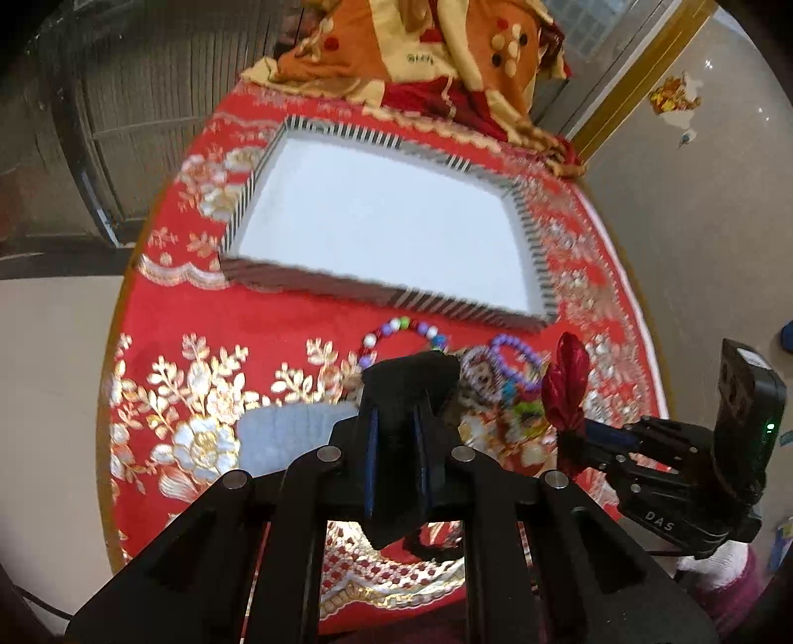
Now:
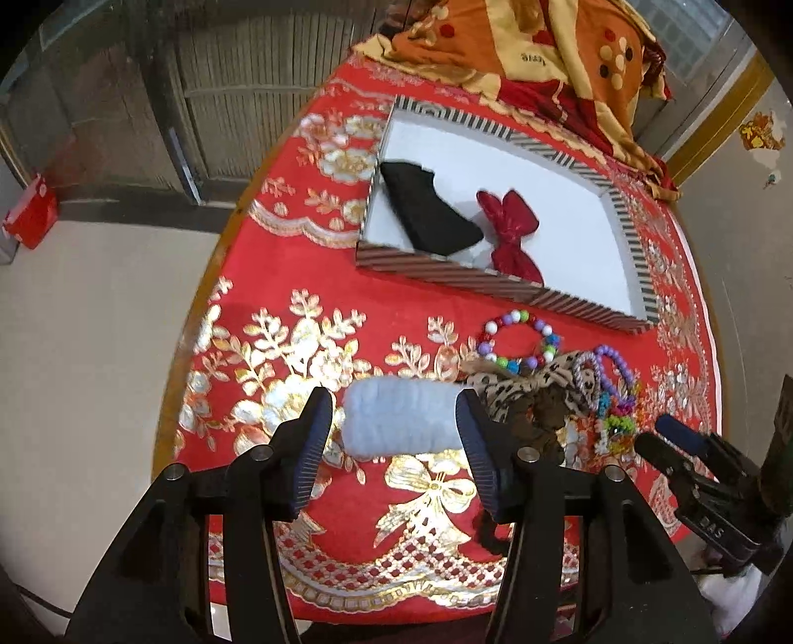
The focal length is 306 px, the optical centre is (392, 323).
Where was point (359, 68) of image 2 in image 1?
[244, 95]
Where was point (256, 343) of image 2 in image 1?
[159, 390]
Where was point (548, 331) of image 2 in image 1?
[432, 333]
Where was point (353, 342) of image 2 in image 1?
[240, 376]
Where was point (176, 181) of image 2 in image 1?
[92, 226]
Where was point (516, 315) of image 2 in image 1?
[395, 323]
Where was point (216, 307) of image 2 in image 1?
[122, 363]
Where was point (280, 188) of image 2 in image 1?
[164, 238]
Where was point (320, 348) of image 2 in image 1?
[212, 386]
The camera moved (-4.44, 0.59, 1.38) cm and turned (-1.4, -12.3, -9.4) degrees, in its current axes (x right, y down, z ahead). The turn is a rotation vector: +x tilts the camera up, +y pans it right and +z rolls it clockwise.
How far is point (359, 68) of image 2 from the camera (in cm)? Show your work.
Same point in image 1: (244, 95)
Lens distortion: too large to triangulate
Estimated depth ≈ 35.4 cm
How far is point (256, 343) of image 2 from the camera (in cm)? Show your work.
Same point in image 1: (159, 390)
Lens distortion: too large to triangulate
Estimated depth ≈ 19.8 cm
